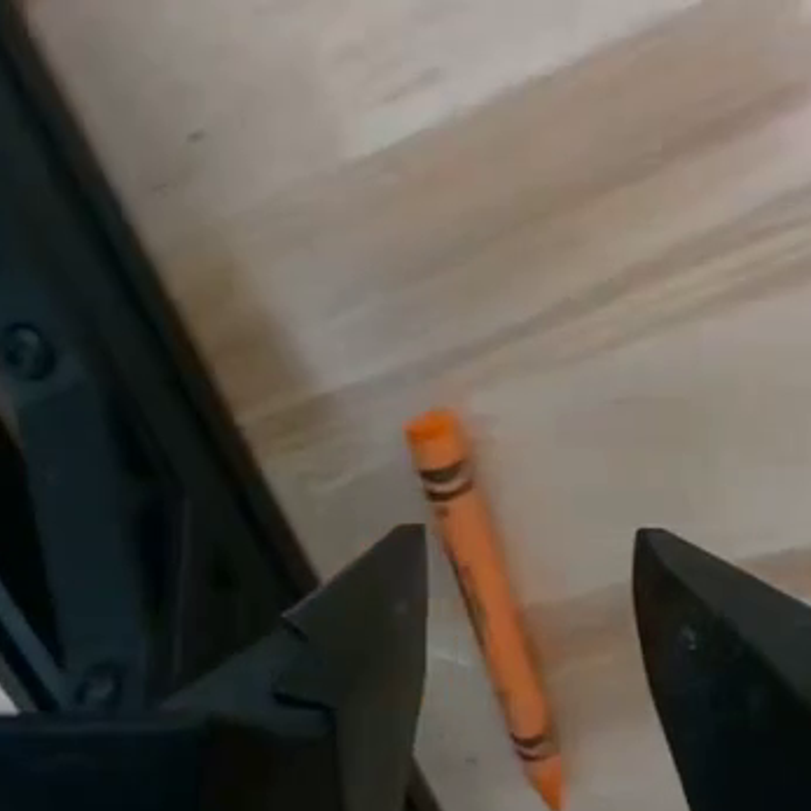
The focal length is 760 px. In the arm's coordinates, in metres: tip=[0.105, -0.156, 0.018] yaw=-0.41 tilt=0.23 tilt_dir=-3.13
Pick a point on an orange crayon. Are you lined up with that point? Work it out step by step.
Orange crayon: at (482, 599)
Going straight down, the gripper lands at: (556, 466)
Error right in the image ≈ -0.012 m
Error up in the image ≈ -0.026 m
Image right, in the arm's axes = (cos(yaw), sin(yaw)) = (cos(-0.41), sin(-0.41)) = (0.917, -0.399)
Image up, in the arm's axes = (-sin(yaw), cos(yaw)) = (0.399, 0.917)
Move = error right · image right + error up · image up = -0.012 · (0.917, -0.399) + (-0.026) · (0.399, 0.917) = (-0.021, -0.019) m
Goal = tip + move = (0.105, -0.156) + (-0.021, -0.019) = (0.084, -0.175) m
Length of the move = √((-0.021)² + (-0.019)²) = 0.028 m
Lined up (within 0.02 m)? 0.028 ≥ 0.02, so no
